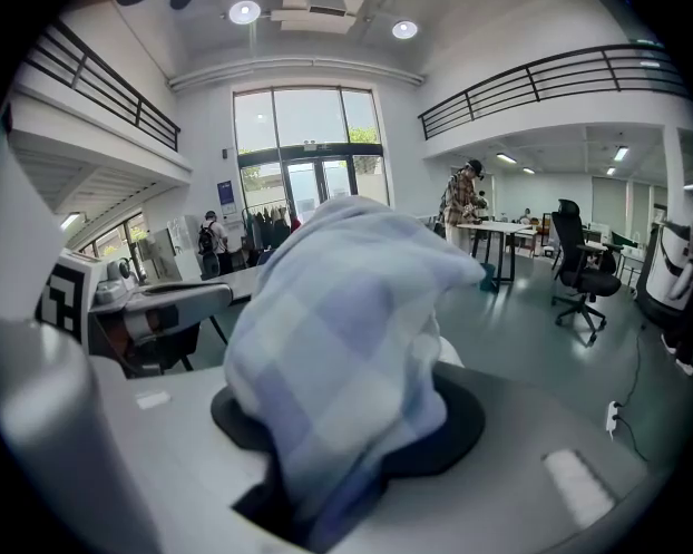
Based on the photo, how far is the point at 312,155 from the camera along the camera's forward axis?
3.15 metres

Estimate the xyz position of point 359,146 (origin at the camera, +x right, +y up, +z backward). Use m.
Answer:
(0.304, 3.139, -3.396)

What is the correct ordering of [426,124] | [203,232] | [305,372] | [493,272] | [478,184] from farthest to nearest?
1. [478,184]
2. [426,124]
3. [203,232]
4. [493,272]
5. [305,372]

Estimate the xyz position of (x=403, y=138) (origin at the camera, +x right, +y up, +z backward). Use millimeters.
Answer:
(1475, 3542, -3409)

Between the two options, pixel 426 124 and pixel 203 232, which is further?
pixel 426 124

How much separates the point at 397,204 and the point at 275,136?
324.9 centimetres

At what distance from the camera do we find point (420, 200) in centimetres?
401.5

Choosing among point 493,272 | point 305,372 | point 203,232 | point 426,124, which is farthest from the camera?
point 426,124

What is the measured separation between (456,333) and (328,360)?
4.954 feet

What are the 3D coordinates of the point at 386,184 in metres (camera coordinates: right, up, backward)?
(1.030, 2.404, -3.945)

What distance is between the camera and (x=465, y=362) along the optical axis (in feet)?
3.09

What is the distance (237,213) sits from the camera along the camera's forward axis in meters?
2.84

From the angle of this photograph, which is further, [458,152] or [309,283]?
[458,152]

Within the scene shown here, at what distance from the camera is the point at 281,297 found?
0.289 ft

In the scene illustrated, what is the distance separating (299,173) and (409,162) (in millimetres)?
2786

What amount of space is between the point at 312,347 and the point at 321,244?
0.05 metres

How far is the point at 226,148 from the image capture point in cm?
238.1

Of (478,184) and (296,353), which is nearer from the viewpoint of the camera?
(296,353)

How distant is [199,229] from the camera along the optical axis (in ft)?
8.60

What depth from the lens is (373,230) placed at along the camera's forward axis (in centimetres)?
9.1

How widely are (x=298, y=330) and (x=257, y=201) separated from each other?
3.92 m

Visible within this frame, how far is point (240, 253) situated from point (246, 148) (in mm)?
2234

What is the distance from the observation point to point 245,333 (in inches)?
3.41
